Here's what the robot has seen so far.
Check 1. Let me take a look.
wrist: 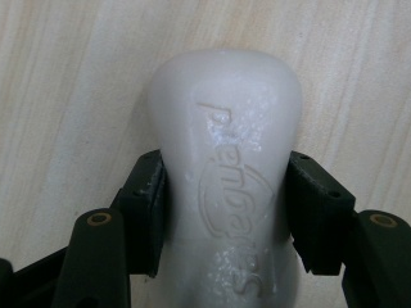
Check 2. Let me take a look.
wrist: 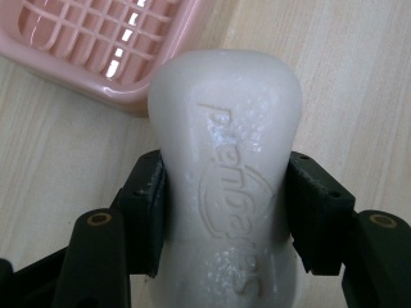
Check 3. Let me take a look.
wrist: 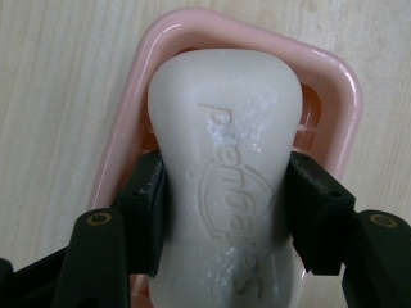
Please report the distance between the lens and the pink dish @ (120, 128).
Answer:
113 millimeters
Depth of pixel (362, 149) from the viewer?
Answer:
136 millimeters
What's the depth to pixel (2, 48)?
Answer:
122 millimeters
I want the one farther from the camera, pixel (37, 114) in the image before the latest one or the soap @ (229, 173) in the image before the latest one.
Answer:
pixel (37, 114) in the image before the latest one
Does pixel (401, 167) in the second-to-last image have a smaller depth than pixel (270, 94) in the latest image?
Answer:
no
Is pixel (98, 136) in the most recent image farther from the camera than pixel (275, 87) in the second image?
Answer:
yes
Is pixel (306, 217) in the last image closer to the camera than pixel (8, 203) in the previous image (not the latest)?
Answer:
yes
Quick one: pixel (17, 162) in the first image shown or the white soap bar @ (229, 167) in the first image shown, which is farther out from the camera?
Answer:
pixel (17, 162) in the first image shown
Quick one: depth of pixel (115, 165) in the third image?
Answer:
117 millimeters
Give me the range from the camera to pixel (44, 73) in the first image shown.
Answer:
109 millimeters
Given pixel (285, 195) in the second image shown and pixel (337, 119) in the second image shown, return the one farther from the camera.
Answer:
pixel (337, 119) in the second image shown
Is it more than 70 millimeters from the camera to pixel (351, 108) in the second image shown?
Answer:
yes
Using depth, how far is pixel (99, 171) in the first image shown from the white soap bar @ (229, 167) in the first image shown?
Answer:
63 millimeters
